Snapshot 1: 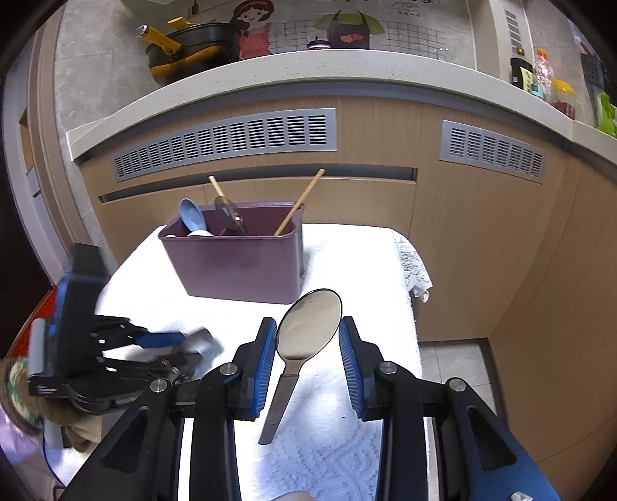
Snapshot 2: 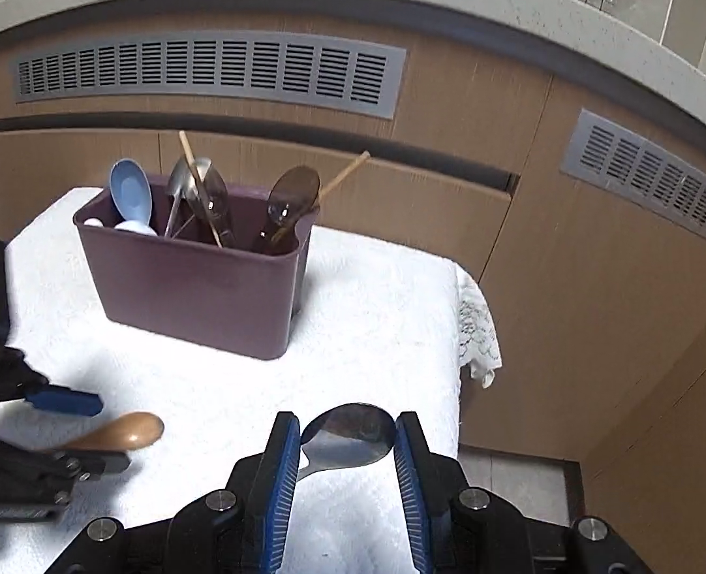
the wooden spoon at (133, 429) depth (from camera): 23 cm
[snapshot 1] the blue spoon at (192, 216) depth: 31 cm
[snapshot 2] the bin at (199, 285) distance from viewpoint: 27 cm
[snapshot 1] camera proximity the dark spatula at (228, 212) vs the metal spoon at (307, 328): The metal spoon
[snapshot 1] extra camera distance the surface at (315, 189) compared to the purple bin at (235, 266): 17 cm
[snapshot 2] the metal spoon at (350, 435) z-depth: 13 cm
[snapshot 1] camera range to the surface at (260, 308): 30 cm
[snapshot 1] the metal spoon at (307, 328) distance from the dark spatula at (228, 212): 23 cm
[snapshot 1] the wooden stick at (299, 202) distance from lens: 29 cm
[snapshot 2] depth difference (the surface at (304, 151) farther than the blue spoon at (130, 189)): 14 cm
